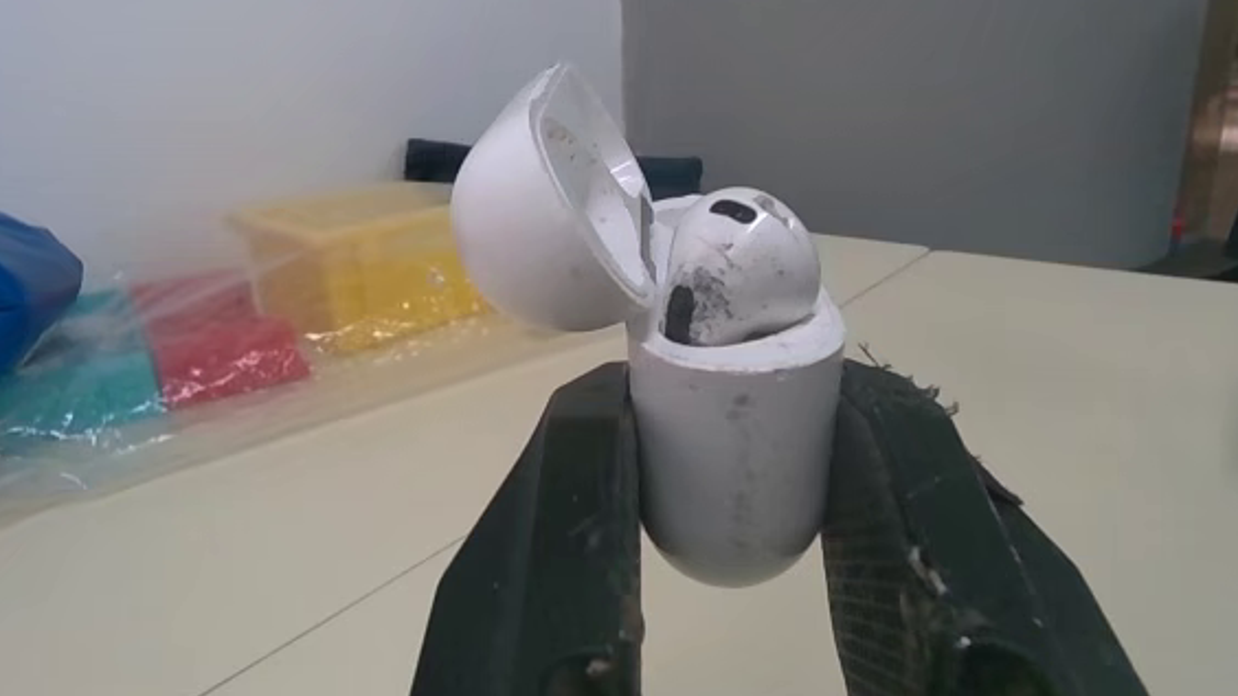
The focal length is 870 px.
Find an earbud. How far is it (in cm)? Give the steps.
Pixel: (745, 264)
Opposite edges: (741, 189), (741, 341)
Size in the image = 341 - 189 = 152 px
True size ≈ 1.4 cm
Depth = focal length × true size / size in the image = 870 × 1.4 / 152 = 8.0 cm
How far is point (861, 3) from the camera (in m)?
0.812
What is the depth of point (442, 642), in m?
0.062
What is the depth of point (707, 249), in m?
0.075
